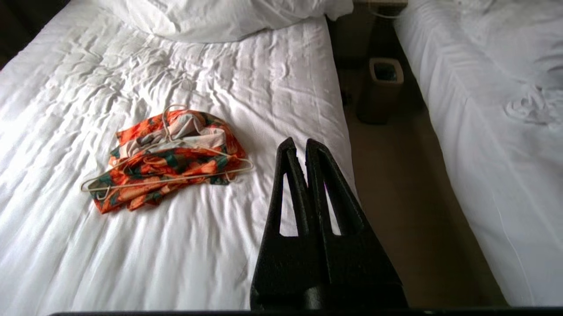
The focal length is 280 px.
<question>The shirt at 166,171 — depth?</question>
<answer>~0.679 metres</answer>
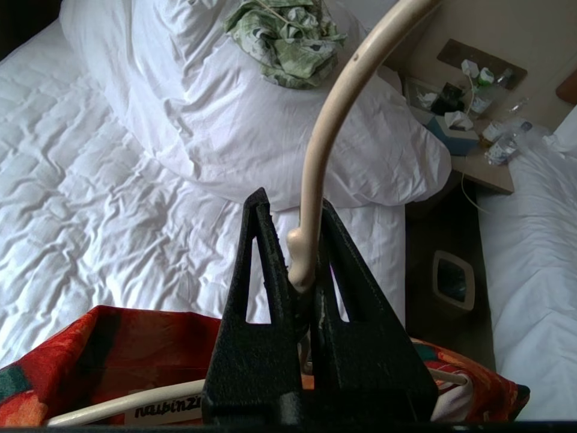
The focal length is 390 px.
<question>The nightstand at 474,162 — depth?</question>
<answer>~1.539 metres</answer>
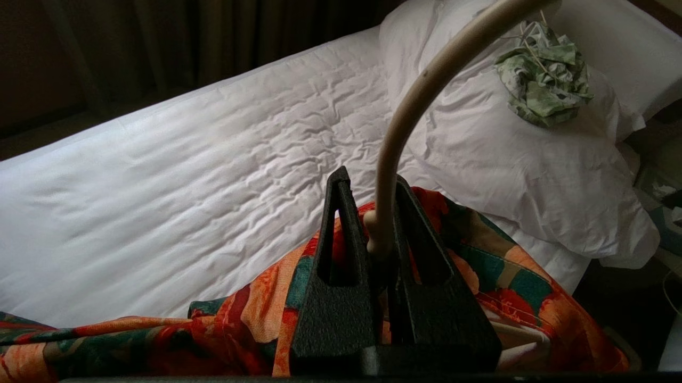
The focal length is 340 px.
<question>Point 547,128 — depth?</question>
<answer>~0.923 metres</answer>
